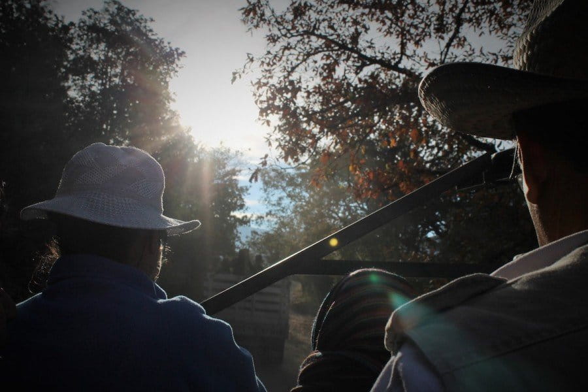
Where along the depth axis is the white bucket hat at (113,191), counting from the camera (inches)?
Somewhere near 31.6 in.
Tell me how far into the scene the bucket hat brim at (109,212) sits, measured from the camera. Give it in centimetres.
I'd say 75.4 cm.
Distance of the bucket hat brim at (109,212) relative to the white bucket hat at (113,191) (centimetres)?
About 6.2 cm.
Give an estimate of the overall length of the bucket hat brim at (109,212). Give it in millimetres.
Looks like 310 mm.
